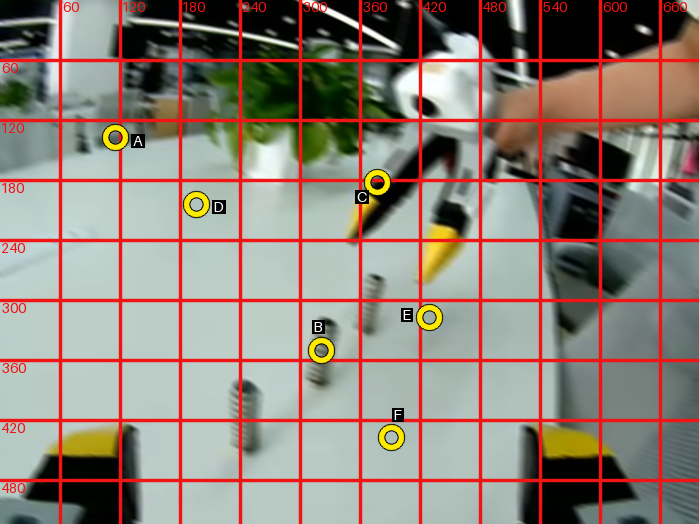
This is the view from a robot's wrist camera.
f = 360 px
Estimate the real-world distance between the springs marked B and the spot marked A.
313.2 centimeters
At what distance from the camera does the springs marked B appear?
24.9 centimeters
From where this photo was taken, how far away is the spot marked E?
38.4 centimeters
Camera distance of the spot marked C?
32.1 centimeters
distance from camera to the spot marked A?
245.7 centimeters
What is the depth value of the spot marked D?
55.8 centimeters
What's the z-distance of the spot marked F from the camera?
23.4 centimeters
